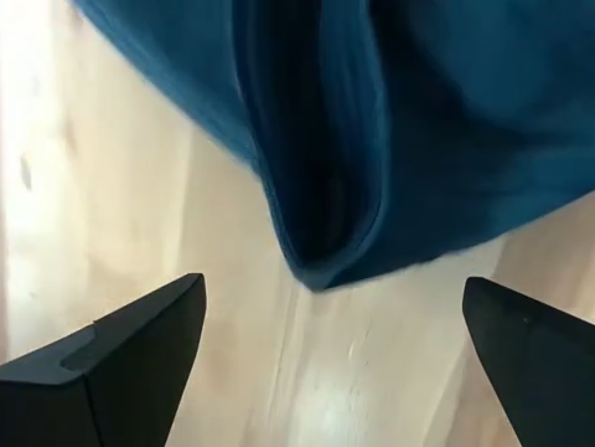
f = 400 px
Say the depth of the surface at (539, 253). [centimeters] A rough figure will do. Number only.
16
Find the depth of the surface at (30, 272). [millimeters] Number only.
203
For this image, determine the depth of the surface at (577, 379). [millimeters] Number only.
66
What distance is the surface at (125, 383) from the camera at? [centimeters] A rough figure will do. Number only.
7
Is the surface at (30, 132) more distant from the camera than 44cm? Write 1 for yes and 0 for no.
0
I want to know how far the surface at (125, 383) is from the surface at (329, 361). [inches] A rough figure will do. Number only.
5
